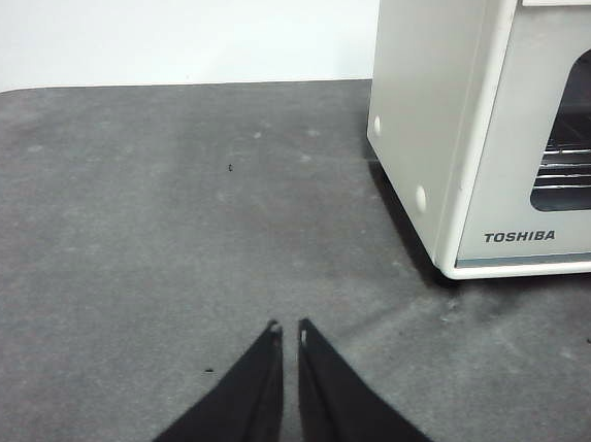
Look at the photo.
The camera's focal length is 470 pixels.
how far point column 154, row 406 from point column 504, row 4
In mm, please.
Approximately 242 mm

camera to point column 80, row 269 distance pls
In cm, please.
Approximately 32.0 cm

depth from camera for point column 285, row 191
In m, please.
Approximately 0.413 m

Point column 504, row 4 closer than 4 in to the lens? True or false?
False

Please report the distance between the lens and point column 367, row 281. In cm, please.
Approximately 31.2 cm

